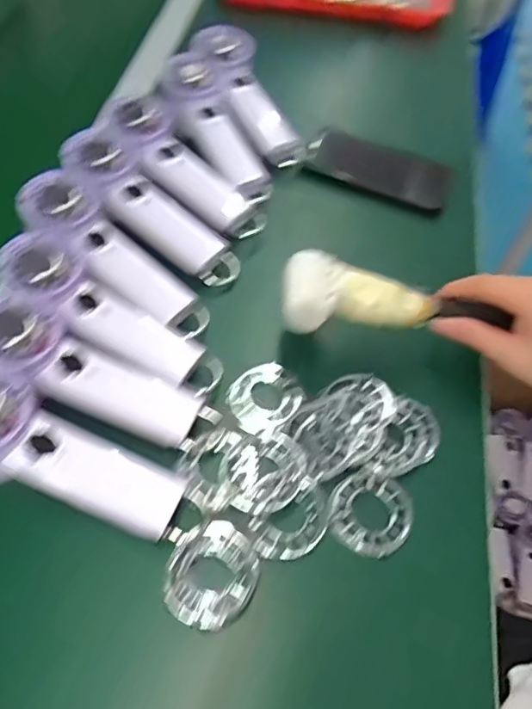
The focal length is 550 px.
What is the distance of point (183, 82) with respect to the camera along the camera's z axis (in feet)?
1.95

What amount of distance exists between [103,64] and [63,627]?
1138 millimetres

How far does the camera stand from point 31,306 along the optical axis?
412mm

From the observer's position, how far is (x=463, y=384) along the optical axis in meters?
0.69

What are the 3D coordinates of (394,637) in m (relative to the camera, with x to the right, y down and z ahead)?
(0.167, 0.367, 0.714)

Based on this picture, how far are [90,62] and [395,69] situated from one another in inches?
27.87

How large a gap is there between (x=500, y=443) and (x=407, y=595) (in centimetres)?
55.3

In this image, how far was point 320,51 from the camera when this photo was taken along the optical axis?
86.7cm

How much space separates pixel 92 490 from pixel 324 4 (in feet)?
2.48

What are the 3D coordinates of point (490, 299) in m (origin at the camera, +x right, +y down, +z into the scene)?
(0.173, -0.043, 0.423)

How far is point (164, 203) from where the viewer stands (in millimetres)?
527

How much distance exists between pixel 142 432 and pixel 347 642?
487 millimetres

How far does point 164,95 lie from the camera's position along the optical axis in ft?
1.88

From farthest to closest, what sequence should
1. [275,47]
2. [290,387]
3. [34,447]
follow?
[275,47], [290,387], [34,447]

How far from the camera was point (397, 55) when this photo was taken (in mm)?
861

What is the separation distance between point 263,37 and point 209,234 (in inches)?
20.66

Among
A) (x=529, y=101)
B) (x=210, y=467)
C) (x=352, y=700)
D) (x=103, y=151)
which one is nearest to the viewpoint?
(x=210, y=467)

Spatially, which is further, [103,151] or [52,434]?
[103,151]

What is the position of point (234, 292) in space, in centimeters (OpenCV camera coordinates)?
(-3.0, -6.0, 52.5)

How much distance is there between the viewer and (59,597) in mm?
701

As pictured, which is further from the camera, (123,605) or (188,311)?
(123,605)

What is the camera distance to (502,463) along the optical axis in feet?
3.82

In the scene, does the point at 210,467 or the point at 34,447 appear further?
the point at 210,467
